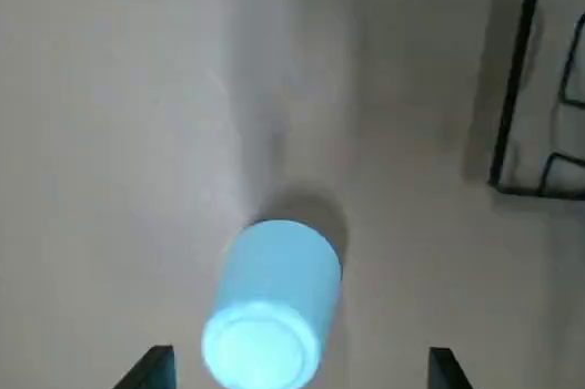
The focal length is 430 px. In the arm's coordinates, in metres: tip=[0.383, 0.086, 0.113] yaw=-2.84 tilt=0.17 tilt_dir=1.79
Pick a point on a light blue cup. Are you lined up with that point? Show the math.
Light blue cup: pixel (266, 328)
Spot straight below the gripper: (312, 297)
Error right in the picture ≈ -0.019 m
Error up in the picture ≈ -0.007 m
Picture right, in the arm's axes = (cos(yaw), sin(yaw)) = (cos(-2.84), sin(-2.84)) = (-0.955, -0.297)
Picture up, in the arm's axes = (-sin(yaw), cos(yaw)) = (0.297, -0.955)
Move = error right × picture right + error up × picture up = -0.019 × (-0.955, -0.297) + (-0.007) × (0.297, -0.955) = (0.016, 0.012) m
Target = tip + move = (0.383, 0.086) + (0.016, 0.012) = (0.399, 0.098) m
Distance to move = √(0.016² + 0.012²) = 0.02000 m
Lined up (within 0.02 m)? 0.02000 ≥ 0.02, so no
